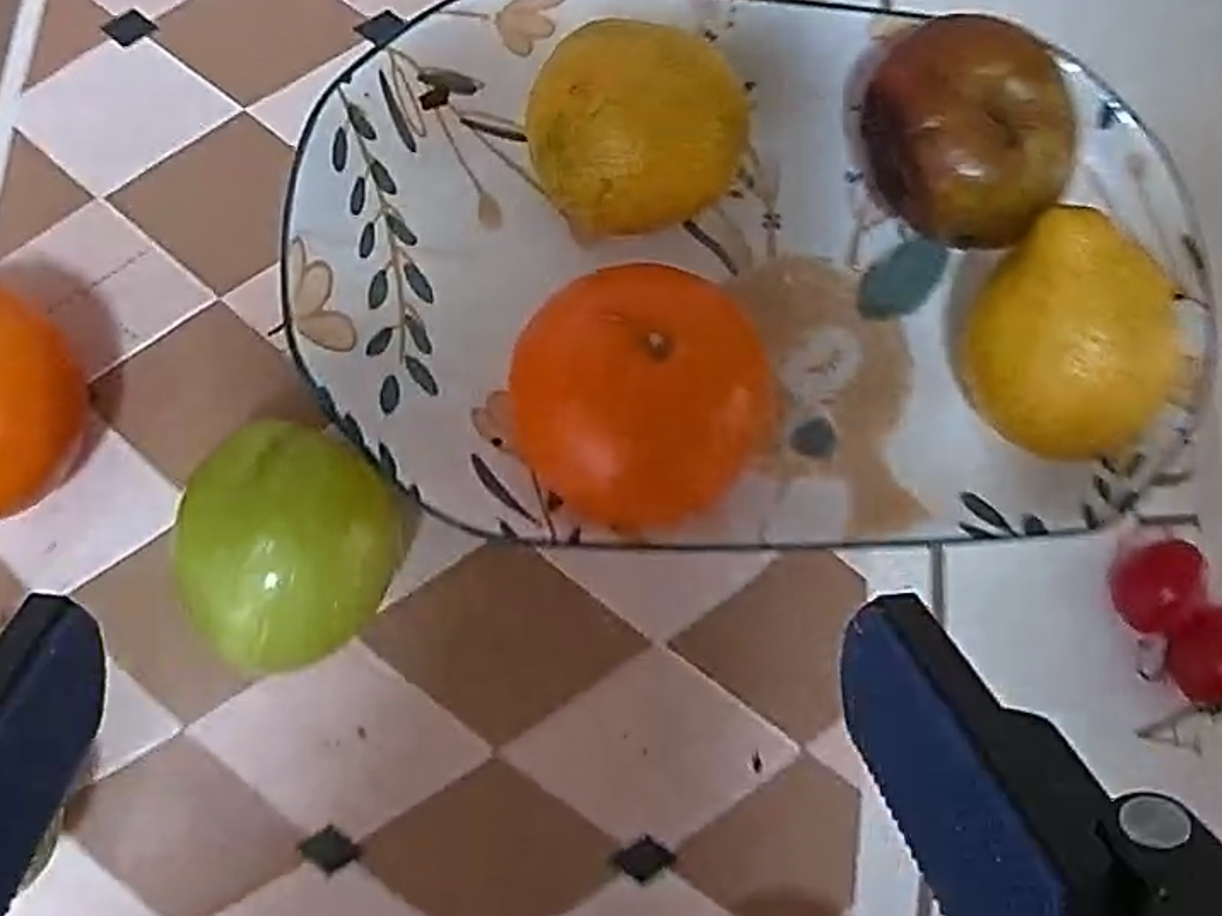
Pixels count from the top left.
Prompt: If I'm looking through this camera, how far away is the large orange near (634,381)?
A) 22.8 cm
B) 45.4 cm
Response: A) 22.8 cm

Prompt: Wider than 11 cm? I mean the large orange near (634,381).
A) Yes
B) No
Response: B) No

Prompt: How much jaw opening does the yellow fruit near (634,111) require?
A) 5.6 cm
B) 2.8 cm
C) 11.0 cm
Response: A) 5.6 cm

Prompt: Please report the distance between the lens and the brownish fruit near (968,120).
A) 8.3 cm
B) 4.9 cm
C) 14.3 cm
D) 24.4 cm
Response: D) 24.4 cm

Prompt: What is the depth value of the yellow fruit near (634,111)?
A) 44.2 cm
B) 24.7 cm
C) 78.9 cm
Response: B) 24.7 cm

